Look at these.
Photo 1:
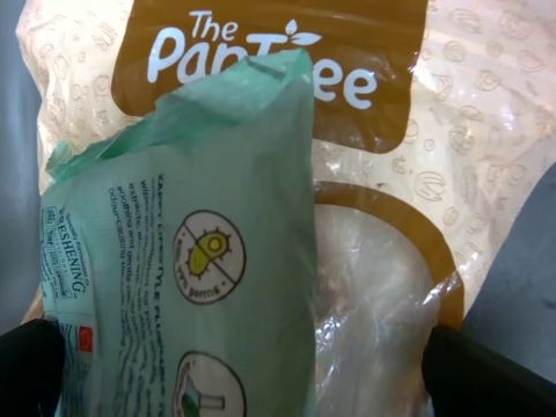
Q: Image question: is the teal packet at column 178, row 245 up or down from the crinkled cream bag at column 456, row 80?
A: down
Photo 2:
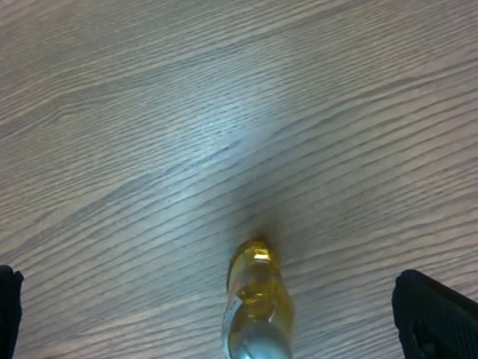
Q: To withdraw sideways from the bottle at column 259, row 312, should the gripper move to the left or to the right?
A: left
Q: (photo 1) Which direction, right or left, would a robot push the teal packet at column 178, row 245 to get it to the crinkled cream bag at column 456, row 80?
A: right
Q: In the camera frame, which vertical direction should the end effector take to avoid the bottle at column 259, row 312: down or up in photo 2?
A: up
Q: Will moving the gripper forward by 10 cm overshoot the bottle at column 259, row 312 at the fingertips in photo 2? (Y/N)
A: Y
